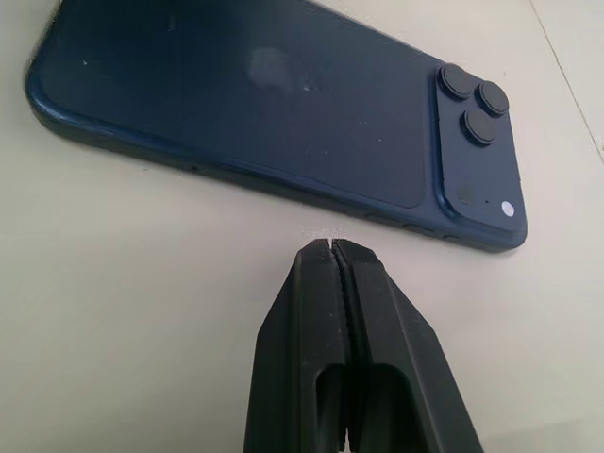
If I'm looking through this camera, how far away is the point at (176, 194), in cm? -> That's 10.4cm.
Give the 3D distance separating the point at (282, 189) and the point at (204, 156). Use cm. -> My estimate is 2.4cm.
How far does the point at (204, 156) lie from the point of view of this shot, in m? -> Somewhere near 0.102m.
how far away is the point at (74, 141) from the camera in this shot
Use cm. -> Estimated at 9.9cm.
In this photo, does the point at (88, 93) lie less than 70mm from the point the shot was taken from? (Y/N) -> N.
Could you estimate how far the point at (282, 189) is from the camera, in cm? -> It's about 11.1cm away.
